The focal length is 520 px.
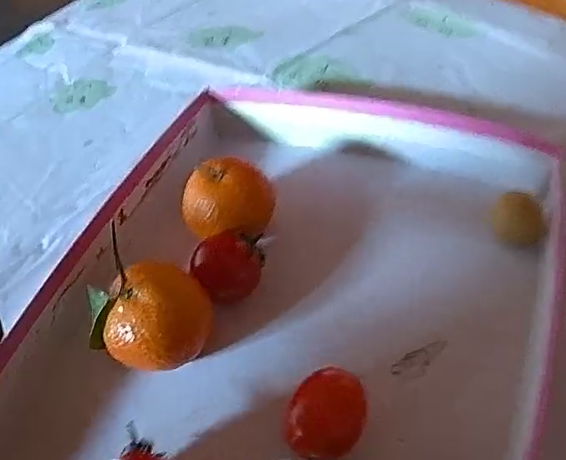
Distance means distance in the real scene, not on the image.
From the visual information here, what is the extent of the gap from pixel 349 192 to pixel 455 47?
0.553 feet

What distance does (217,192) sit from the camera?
205 mm

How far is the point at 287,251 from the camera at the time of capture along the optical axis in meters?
0.221

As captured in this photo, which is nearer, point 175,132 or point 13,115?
point 175,132

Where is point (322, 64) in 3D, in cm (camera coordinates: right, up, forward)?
(2.8, 10.9, 32.7)

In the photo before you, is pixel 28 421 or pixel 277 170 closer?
pixel 28 421

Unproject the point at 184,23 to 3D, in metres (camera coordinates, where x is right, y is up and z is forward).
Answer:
(-0.078, 0.184, 0.420)

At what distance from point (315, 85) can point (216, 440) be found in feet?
0.723

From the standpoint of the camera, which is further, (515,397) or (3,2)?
(3,2)

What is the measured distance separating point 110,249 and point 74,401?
7.1 centimetres

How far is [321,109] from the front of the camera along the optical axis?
25.5 cm

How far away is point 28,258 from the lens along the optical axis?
0.820ft

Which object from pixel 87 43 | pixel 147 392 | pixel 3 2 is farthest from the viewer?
pixel 3 2

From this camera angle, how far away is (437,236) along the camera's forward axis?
0.216m

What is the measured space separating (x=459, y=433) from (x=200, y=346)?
9.7 centimetres

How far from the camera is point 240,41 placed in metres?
0.371

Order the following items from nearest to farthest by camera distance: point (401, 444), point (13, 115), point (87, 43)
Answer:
point (401, 444)
point (13, 115)
point (87, 43)

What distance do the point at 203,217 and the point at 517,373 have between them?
0.444ft

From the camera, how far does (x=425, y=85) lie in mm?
298

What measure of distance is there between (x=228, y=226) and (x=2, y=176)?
20.3 cm

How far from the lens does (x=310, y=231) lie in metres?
0.227

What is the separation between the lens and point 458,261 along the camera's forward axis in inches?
8.10

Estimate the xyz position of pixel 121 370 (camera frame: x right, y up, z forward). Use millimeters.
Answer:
(-63, -54, 190)
